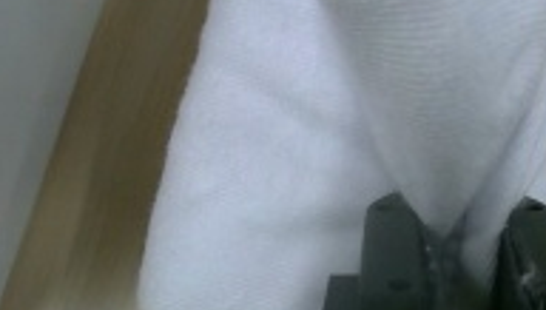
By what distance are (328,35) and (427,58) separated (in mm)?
18

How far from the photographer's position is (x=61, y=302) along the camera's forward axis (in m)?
0.163

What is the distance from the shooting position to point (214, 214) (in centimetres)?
10.9

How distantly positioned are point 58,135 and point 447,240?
0.331 ft

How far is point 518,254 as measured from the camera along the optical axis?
3.29 inches

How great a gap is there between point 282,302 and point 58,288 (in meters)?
0.074

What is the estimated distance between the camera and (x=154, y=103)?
160 millimetres

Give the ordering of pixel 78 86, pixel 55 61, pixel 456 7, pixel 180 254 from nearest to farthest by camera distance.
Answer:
pixel 456 7 < pixel 180 254 < pixel 55 61 < pixel 78 86

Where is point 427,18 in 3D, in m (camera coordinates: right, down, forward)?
(0.023, -0.020, 0.090)

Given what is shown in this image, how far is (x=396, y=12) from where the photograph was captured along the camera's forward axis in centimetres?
9.1

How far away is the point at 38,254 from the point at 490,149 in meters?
0.116

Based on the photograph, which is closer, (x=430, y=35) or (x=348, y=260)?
(x=430, y=35)

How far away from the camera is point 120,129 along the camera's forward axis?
0.526ft

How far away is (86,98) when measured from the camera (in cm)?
16.1

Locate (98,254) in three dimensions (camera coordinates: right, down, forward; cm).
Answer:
(-4.2, 2.5, 16.2)

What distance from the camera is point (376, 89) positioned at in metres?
0.097

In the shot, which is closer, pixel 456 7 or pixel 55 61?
pixel 456 7

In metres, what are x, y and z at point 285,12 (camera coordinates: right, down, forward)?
(0.003, -0.023, 0.105)

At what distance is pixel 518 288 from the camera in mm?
79

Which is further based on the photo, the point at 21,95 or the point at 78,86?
the point at 78,86

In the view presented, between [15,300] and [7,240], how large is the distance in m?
0.022

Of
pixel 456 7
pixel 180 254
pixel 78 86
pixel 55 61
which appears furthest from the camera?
pixel 78 86

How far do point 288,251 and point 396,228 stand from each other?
0.025 meters
